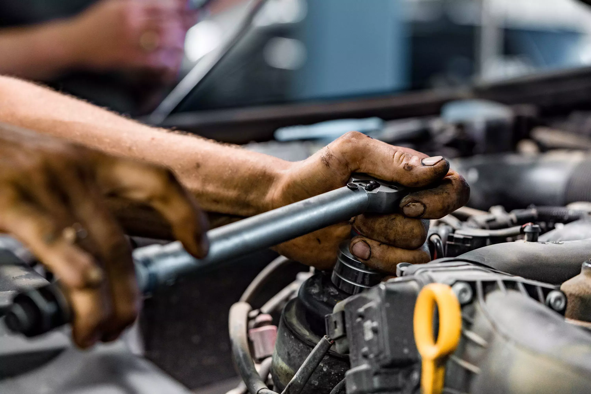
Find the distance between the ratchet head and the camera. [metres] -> 0.753
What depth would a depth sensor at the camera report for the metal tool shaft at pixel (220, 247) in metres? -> 0.624
